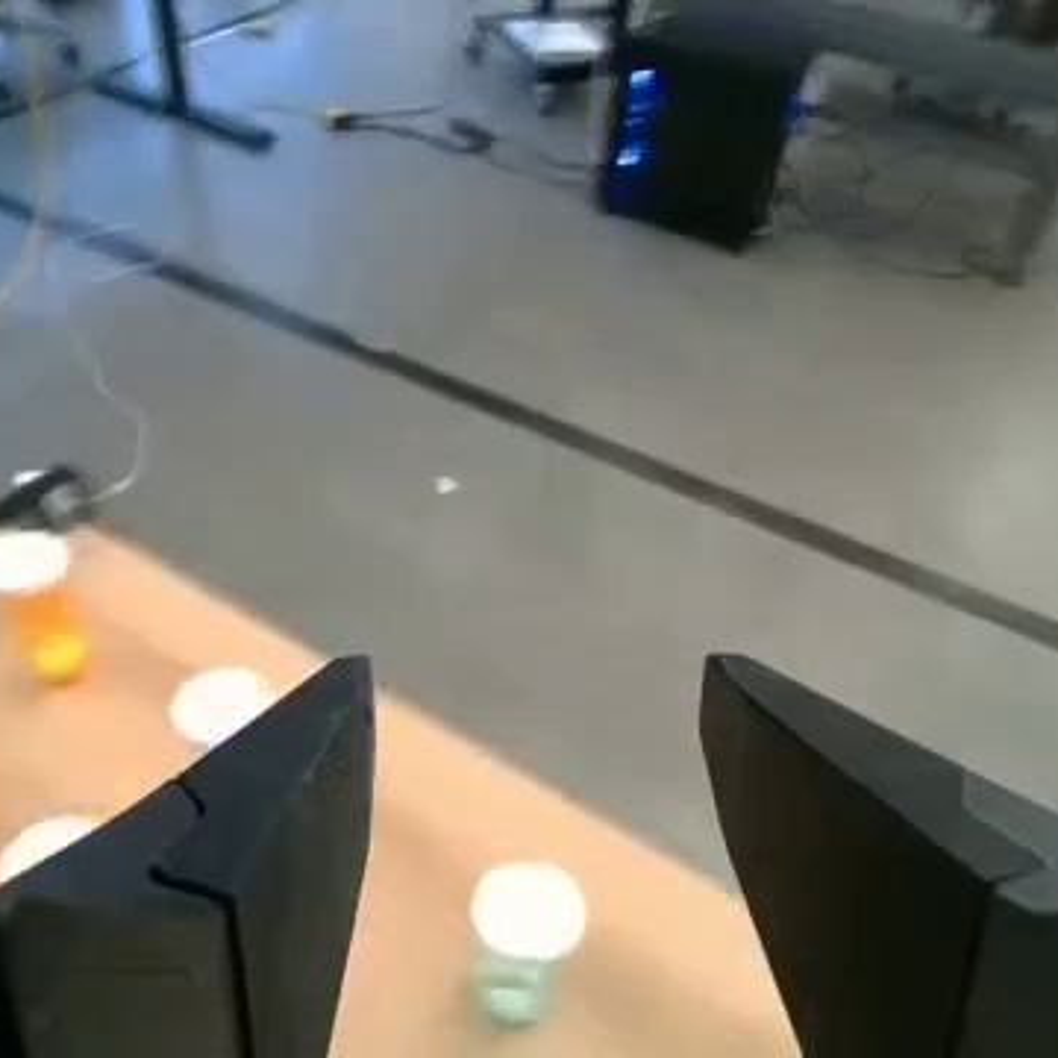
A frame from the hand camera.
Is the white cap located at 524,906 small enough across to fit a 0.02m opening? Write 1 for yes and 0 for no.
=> 0
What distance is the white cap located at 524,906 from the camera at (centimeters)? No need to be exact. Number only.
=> 25
